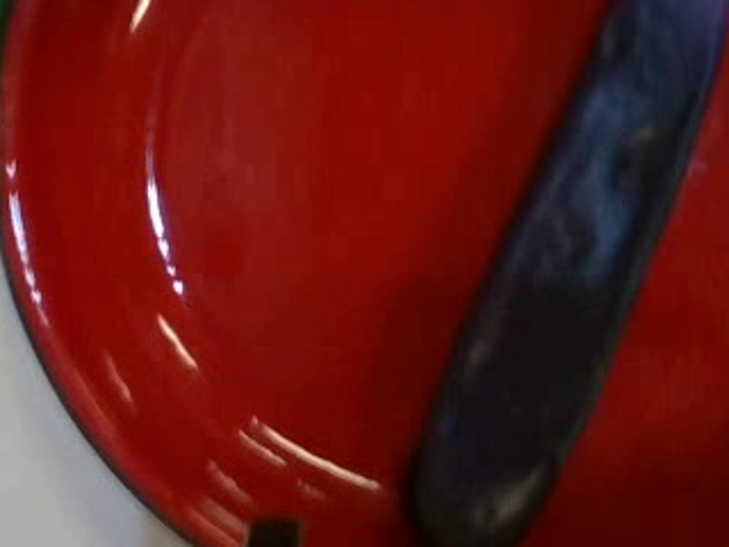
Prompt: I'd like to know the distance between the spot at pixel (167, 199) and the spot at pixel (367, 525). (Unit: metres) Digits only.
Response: 0.103

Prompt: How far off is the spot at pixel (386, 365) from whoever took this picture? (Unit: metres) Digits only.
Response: 0.371

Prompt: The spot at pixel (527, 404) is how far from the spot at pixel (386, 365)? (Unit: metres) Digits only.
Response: 0.049

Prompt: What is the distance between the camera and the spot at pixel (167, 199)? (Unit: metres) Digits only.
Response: 0.375

